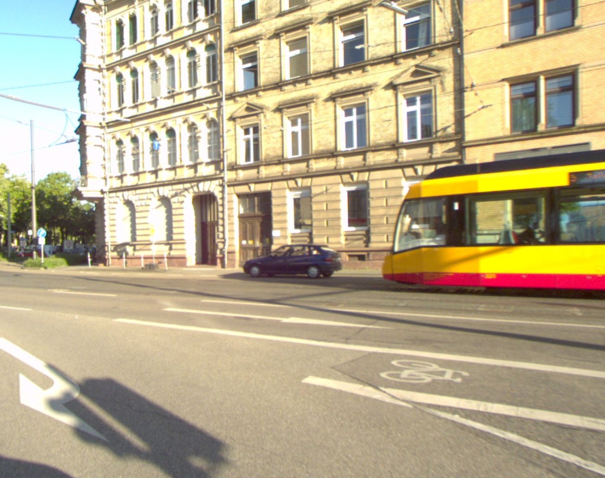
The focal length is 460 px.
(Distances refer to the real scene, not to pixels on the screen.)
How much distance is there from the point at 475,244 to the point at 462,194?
1260 millimetres

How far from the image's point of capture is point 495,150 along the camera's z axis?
64.8 feet

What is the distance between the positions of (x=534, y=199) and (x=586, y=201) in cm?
108

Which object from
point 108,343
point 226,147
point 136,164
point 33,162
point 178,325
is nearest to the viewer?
point 108,343

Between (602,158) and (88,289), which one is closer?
(602,158)

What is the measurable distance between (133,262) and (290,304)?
18333 mm

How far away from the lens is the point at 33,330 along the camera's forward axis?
8.05 metres

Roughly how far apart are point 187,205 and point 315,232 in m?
7.71

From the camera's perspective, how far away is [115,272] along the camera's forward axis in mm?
25492

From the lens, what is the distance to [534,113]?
19.7 metres

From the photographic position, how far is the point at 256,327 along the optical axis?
8.43 m

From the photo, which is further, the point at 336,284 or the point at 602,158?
the point at 336,284

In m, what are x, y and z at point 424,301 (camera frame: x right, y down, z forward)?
(2.72, 1.52, 12.17)

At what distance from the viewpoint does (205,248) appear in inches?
1037

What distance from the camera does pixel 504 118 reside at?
64.5ft

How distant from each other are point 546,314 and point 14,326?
35.0ft

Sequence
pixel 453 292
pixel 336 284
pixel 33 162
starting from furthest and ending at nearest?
pixel 33 162 > pixel 336 284 > pixel 453 292

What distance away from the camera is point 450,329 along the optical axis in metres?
8.57

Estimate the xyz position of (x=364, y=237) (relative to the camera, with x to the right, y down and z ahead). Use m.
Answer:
(2.43, -0.03, 21.78)

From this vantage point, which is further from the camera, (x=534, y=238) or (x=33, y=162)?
(x=33, y=162)

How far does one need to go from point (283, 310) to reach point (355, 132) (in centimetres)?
1351

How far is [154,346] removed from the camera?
6934 mm

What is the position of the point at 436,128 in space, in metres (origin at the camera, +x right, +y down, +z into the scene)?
(5.00, -4.43, 20.60)
